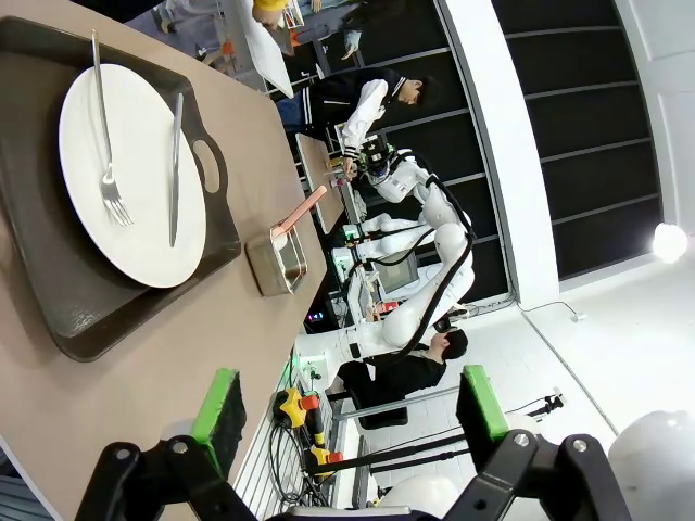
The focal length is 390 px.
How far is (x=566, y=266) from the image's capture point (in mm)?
4616

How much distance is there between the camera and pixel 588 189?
14.086ft

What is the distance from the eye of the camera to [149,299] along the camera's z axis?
0.361 meters

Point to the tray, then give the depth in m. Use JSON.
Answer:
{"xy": [65, 314], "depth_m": 0.256}

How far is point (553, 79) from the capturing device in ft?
12.921

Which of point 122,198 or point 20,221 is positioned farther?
point 122,198

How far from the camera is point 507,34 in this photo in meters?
3.843

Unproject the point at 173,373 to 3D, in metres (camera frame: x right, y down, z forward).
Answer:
(-0.182, 0.113, 0.378)

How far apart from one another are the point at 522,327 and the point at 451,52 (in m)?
3.369

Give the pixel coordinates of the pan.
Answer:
(277, 256)

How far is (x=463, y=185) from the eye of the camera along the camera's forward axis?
471.9 cm

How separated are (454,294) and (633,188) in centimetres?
474.0

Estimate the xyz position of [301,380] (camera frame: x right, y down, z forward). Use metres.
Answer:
(-0.138, 0.348, 1.170)

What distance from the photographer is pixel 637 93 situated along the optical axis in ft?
12.470

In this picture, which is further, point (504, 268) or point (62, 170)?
point (504, 268)

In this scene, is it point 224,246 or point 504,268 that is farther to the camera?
point 504,268

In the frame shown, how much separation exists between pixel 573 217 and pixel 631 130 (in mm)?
1477

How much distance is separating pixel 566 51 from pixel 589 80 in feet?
1.517

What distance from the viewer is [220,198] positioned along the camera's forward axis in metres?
0.575
